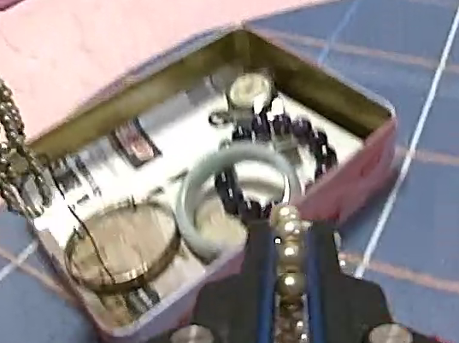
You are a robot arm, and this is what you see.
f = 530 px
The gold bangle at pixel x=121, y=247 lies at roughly 28.5cm from the camera.
